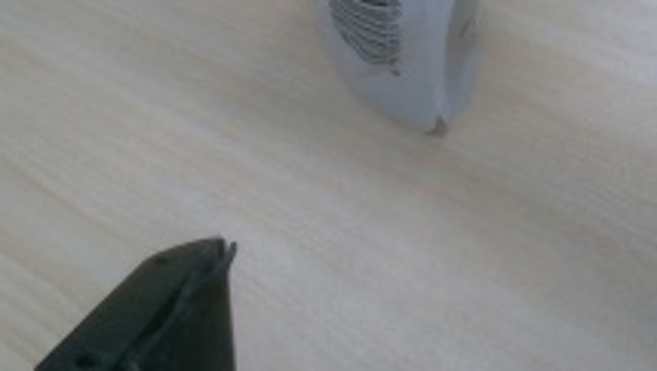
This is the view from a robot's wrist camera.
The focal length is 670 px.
**So how far away from us is the surface at (69, 182) in this picture (centimetres)?**
19.9 cm

**Camera distance of the surface at (584, 1) (centimetres)?**
20.9 cm

**which is nearer, the surface at (434, 130) or the surface at (440, 369)**
the surface at (440, 369)

